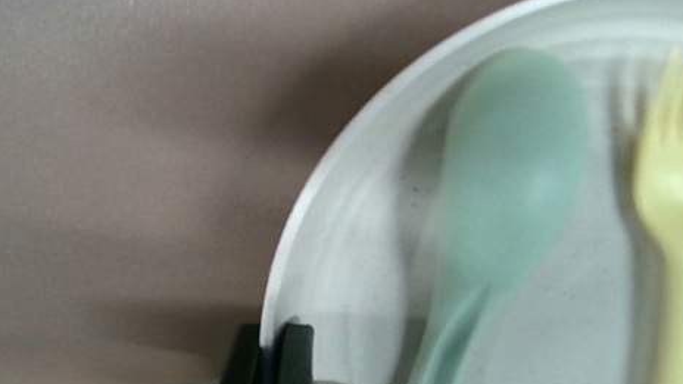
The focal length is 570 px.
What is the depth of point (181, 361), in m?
0.173
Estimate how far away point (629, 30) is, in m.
0.152
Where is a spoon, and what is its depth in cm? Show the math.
Location: (515, 137)
Endpoints: (439, 222), (553, 242)
Span in pixels = √((553 − 439)² + (242 − 222)²) = 116 px
Real span ≈ 3.2 cm
Depth = focal length × real span / span in pixels = 570 × 3.2 / 116 = 15.7 cm
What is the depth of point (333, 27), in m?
0.153
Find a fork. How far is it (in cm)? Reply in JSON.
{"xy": [682, 137], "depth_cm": 16.1}
